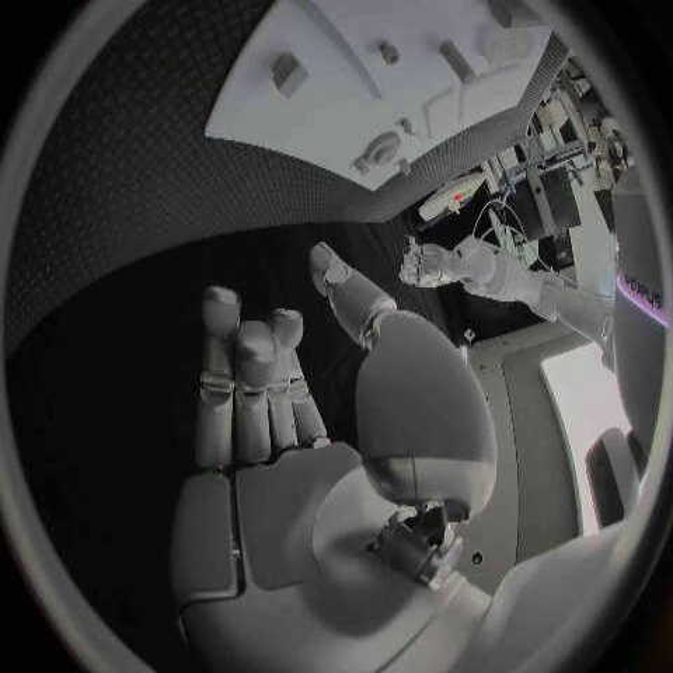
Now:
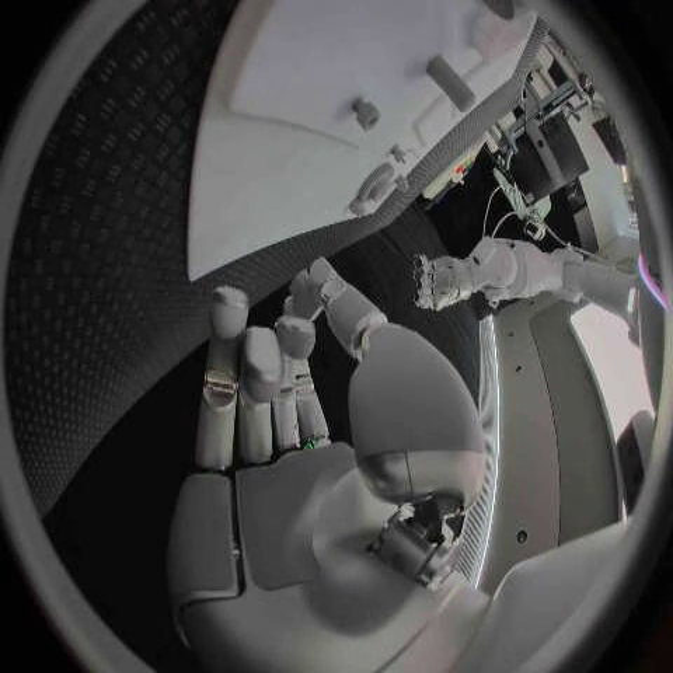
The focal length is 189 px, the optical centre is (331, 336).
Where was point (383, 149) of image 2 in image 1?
[394, 116]
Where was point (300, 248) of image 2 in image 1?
[304, 186]
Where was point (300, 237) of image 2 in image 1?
[307, 170]
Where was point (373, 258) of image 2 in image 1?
[362, 257]
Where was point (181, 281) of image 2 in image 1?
[200, 135]
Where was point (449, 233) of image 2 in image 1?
hidden
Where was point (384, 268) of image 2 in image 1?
[371, 270]
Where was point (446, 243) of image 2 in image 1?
hidden
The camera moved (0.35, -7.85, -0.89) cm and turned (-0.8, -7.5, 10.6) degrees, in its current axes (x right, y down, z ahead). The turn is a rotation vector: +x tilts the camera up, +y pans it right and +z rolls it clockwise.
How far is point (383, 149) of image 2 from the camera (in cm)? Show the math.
Match in image 1: (394, 116)
Lens distortion: too large to triangulate
Depth by eye ≈ 17.0 cm
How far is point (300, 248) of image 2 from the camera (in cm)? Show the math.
Match in image 1: (304, 186)
Lens distortion: too large to triangulate
Depth by eye ≈ 27.1 cm
